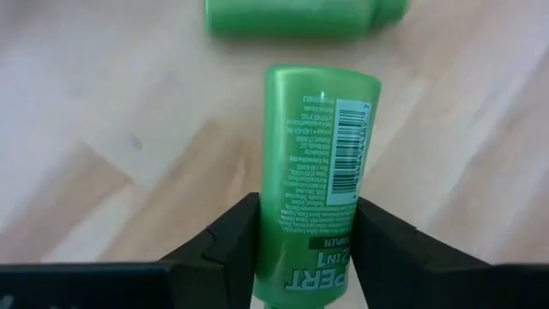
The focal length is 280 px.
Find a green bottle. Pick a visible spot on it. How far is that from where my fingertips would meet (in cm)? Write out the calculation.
Where the fingertips would meet: pixel (302, 205), depth ≈ 11.0 cm
Green bottle: pixel (313, 172), depth ≈ 8.2 cm
Ahead = object depth - fingertip depth = 8.2 - 11.0 = -2.8 cm
Right of the fingertips ≈ 0.1 cm
Down from the fingertips ≈ -1.5 cm
Total distance = √(ahead² + right² + down²) = √((-2.8)² + 0.1² + (-1.5)²) = 3.2 cm
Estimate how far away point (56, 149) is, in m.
0.13
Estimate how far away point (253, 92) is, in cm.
14.5
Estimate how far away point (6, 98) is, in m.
0.13
